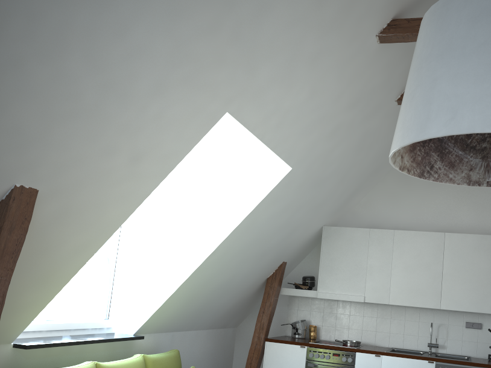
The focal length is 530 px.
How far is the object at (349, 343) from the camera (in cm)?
659.1
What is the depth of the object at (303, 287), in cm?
695.0
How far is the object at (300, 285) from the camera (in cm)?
700.8
